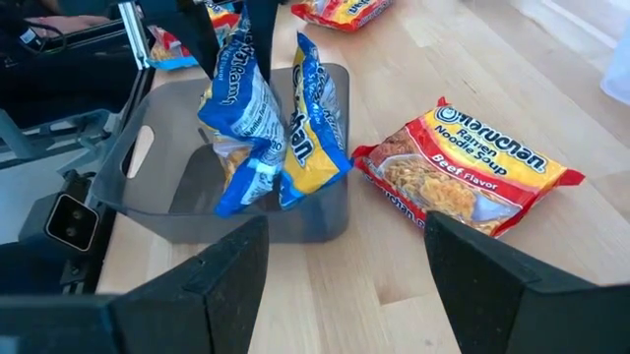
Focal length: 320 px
gripper axis vs the red-banded packet near [449, 166]: inside 2 inches? No.
What side-to-side motion aligns the claw with the dark grey plastic bin near [167, 198] in inches? Left by 6.3 inches.
By how much, and which way, is the blue-banded packet near [239, 109] off to the side of the gripper in inches? Left by 2.1 inches.
I need the approach-axis distance from the fingertips to the dark grey plastic bin near [167, 198]. I need it in inches. 7.8 inches.
In the eye-in-hand camera, how far vertically is the blue-banded packet near [239, 109] from the gripper's approach line in inches? Up by 1.1 inches.
What is the projected distance from the fingertips to the blue-banded packet near [239, 109] along the approach direction in inches? 3.6 inches.
